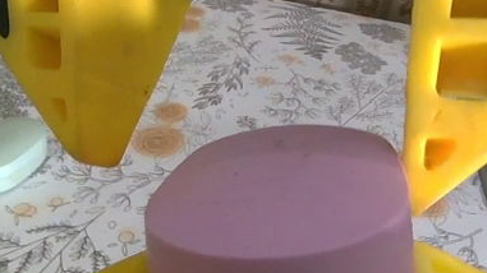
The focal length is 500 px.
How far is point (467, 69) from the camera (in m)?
0.09
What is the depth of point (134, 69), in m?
0.13
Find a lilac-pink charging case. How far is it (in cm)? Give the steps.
Position in the image: (280, 227)
Edge pixels: (148, 262), (412, 262)
Size in the image = 412 - 148 = 264 px
Real size ~ 3.5 cm
Depth = focal length * real size / size in the image = 500 * 3.5 / 264 = 6.6 cm
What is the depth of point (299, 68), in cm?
51.9
